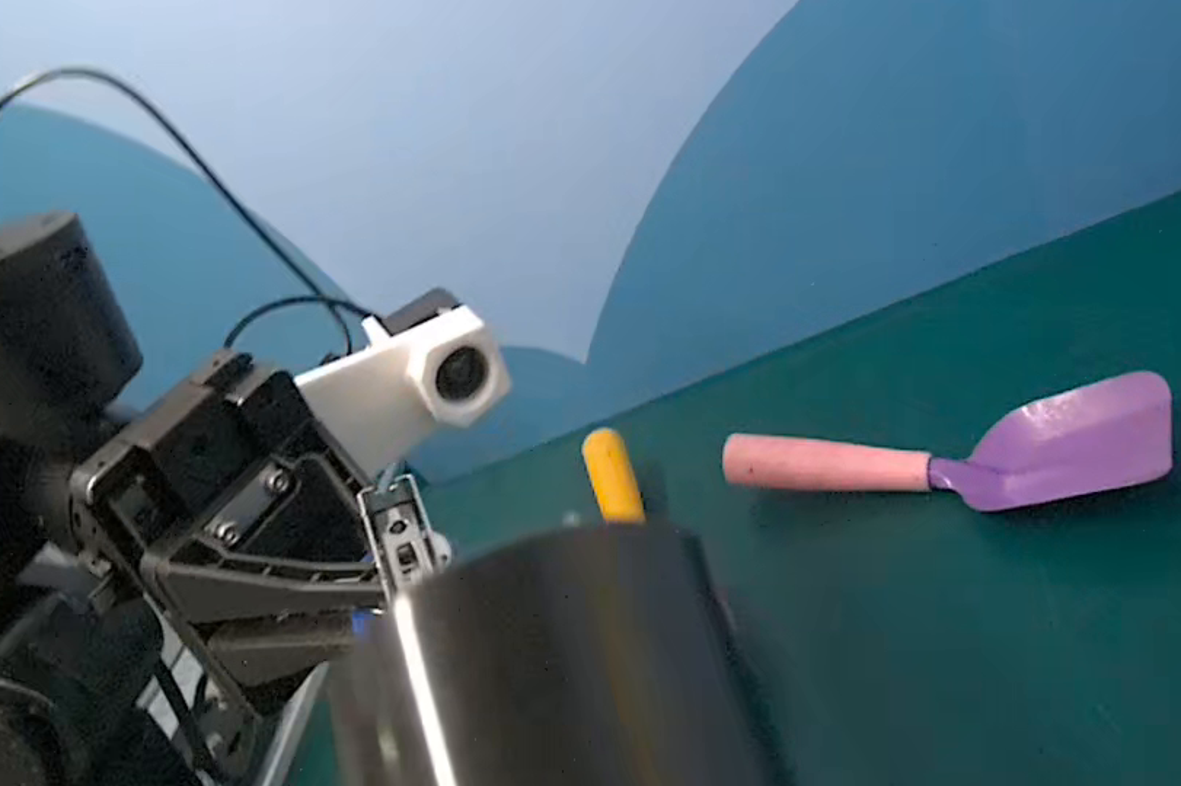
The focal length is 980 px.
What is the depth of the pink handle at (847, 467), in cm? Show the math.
True size ~ 9.7 cm
Edges: (722, 458), (927, 474)
Size in pixels = sqrt((927 - 722)**2 + (474 - 458)**2) = 206 px
Depth = focal length * true size / size in pixels = 980 * 9.7 / 206 = 46.1 cm
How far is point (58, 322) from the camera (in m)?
0.329
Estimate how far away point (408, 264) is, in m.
0.688
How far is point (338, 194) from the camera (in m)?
0.672
